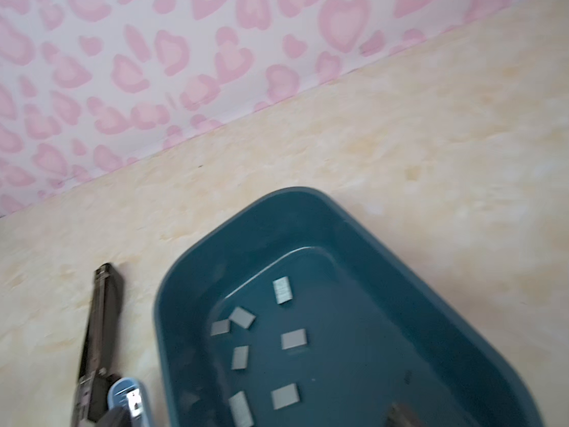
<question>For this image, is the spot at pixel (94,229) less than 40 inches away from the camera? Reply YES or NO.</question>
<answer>YES</answer>
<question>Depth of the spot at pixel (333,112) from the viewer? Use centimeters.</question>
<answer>47.8 centimeters</answer>
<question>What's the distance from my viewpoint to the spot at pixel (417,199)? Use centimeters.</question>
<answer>32.6 centimeters</answer>
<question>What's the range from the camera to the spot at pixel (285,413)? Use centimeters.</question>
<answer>23.7 centimeters</answer>
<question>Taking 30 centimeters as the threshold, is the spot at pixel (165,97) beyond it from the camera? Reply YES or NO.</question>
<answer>YES</answer>
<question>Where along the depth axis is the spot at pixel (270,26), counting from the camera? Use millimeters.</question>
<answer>527 millimeters</answer>
